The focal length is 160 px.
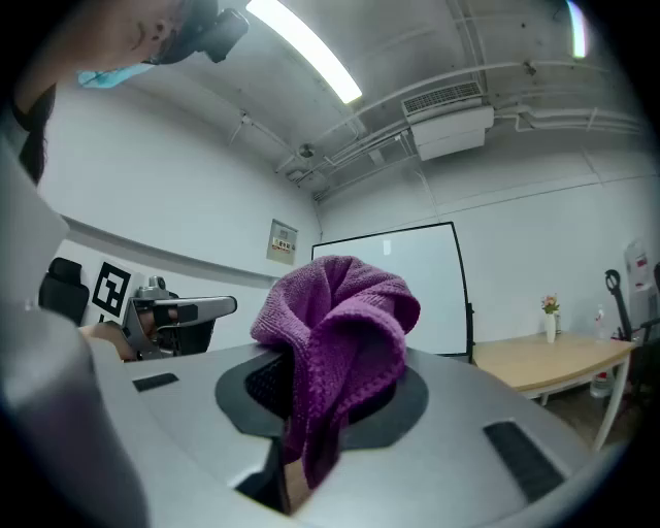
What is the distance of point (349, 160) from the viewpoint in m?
2.078

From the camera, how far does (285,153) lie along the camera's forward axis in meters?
2.011

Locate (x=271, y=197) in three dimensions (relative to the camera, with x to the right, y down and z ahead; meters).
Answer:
(-0.777, -0.859, 2.069)

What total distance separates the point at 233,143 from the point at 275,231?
4.505 feet

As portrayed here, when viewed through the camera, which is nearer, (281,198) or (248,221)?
(248,221)

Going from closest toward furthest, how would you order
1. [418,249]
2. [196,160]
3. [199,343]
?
[199,343]
[418,249]
[196,160]

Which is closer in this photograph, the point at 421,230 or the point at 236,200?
the point at 421,230

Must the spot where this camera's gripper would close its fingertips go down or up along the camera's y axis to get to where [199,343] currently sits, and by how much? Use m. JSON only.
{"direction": "down", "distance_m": 0.066}

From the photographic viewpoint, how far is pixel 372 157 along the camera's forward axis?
206.6 cm

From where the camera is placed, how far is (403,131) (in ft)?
4.946

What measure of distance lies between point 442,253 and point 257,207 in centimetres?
203.4

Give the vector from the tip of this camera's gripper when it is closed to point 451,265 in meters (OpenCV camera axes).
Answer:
(0.850, -0.001, 0.781)

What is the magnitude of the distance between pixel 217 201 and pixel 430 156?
260.6 cm

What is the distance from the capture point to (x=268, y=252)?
1.935 m

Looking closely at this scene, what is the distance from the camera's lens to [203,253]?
130.2cm

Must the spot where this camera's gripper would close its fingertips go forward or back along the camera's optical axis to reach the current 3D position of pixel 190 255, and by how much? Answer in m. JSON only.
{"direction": "forward", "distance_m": 1.089}

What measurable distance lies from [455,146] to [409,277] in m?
1.782

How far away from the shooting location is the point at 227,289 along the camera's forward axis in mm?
1503

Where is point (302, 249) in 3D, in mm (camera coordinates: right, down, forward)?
(-370, -137, 2400)

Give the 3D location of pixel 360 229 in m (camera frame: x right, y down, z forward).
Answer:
(0.503, -0.421, 2.251)

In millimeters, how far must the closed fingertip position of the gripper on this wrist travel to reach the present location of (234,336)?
1876

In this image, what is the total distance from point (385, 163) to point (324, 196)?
3.988 ft

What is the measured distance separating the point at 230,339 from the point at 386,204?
2592 mm

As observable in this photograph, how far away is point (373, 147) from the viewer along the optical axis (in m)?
1.844

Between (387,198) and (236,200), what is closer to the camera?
(236,200)

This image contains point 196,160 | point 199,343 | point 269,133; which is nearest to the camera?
point 199,343

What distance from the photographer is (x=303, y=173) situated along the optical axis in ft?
7.585
